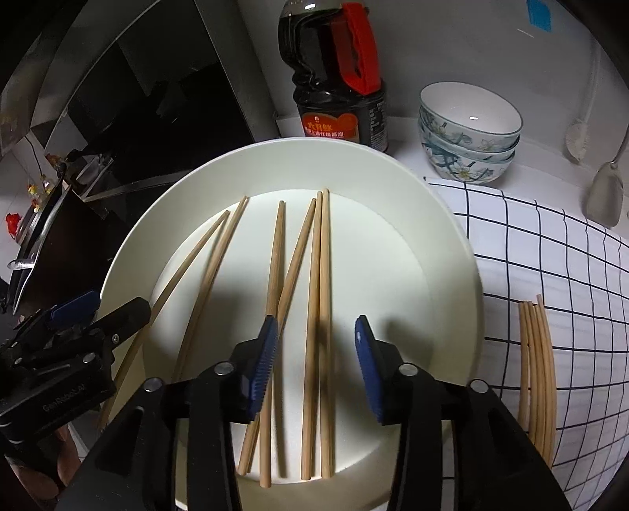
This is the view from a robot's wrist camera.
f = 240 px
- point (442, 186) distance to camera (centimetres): 22.2
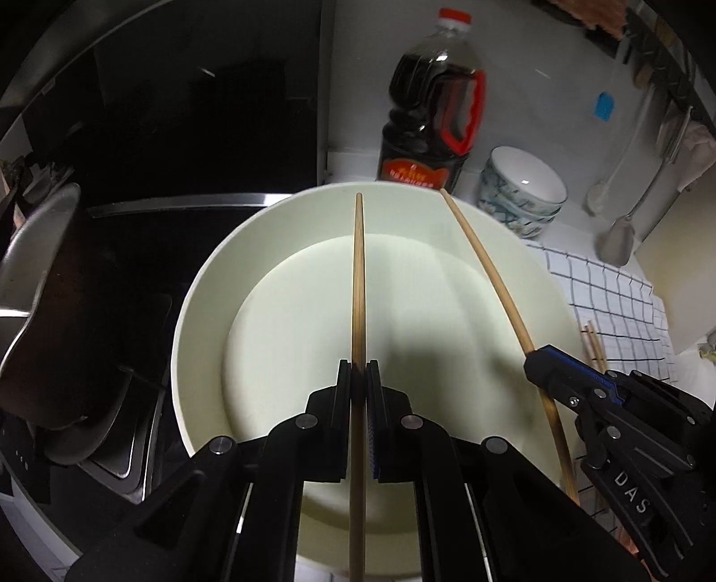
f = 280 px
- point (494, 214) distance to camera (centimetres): 30.4
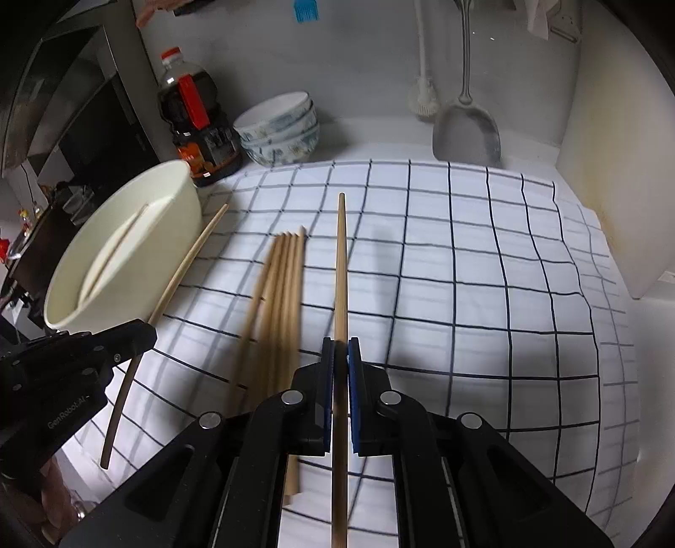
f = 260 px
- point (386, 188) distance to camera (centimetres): 27.4
